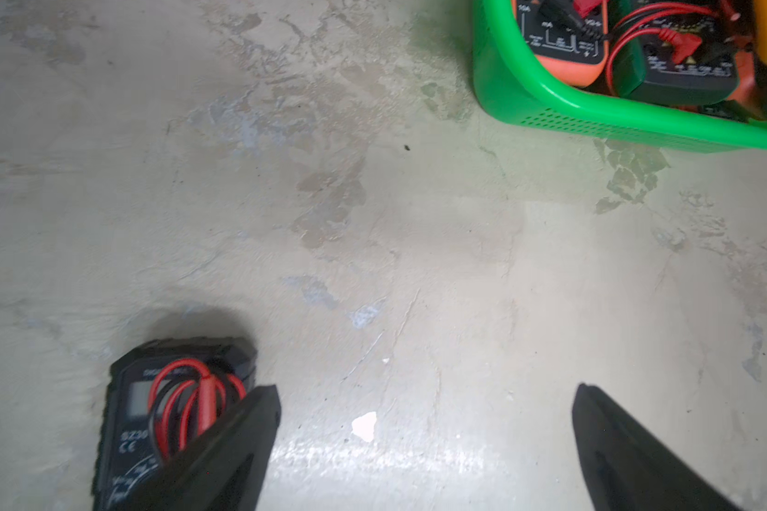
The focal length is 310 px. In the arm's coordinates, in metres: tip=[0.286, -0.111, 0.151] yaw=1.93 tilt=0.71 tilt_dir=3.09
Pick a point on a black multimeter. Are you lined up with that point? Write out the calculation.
Black multimeter: pixel (129, 461)
Where the gripper would land if it went straight down: (369, 336)
Gap right in the image ≈ -0.122 m
Gap up in the image ≈ -0.050 m
Image right, in the arm's axes = (cos(yaw), sin(yaw)) = (cos(1.93), sin(1.93)) = (-0.352, 0.936)
Image up, in the arm's axes = (-sin(yaw), cos(yaw)) = (-0.936, -0.352)
Move = gap right · image right + gap up · image up = -0.122 · (-0.352, 0.936) + (-0.050) · (-0.936, -0.352) = (0.090, -0.097) m
New position = tip + move = (0.286, -0.111) + (0.090, -0.097) = (0.376, -0.208) m
Length of the move = √(0.090² + (-0.097)²) = 0.132 m
Lined up (within 0.02 m)? 0.132 ≥ 0.02, so no
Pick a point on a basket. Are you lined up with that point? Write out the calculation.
Basket: pixel (499, 44)
Where the gripper would land if it went straight down: (369, 336)
Gap right in the image ≈ 0.053 m
Gap up in the image ≈ 0.159 m
Image right, in the arm's axes = (cos(yaw), sin(yaw)) = (cos(1.93), sin(1.93)) = (-0.352, 0.936)
Image up, in the arm's axes = (-sin(yaw), cos(yaw)) = (-0.936, -0.352)
Move = gap right · image right + gap up · image up = 0.053 · (-0.352, 0.936) + 0.159 · (-0.936, -0.352) = (-0.167, -0.006) m
New position = tip + move = (0.286, -0.111) + (-0.167, -0.006) = (0.119, -0.117) m
Length of the move = √((-0.167)² + (-0.006)²) = 0.167 m
Lined up (within 0.02 m)? 0.167 ≥ 0.02, so no
